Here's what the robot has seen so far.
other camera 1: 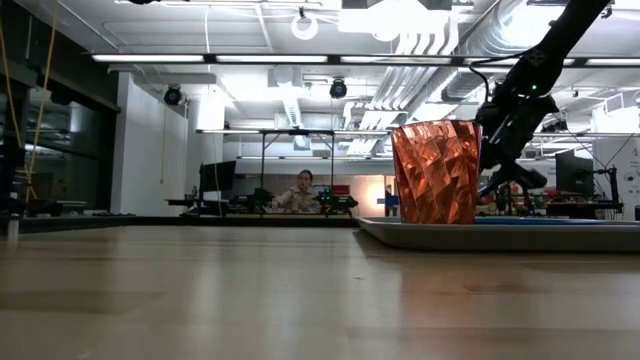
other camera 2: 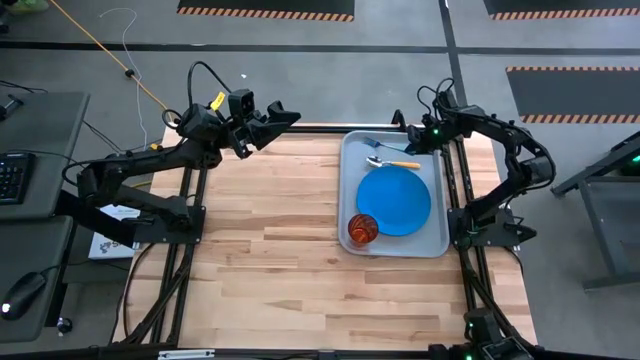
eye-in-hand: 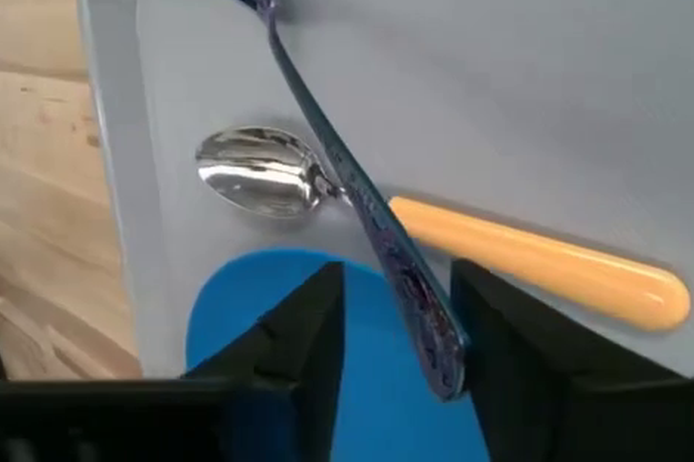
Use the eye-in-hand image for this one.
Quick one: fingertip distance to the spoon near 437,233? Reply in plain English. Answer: The distance separating the spoon near 437,233 from the fingertips is 6.6 cm.
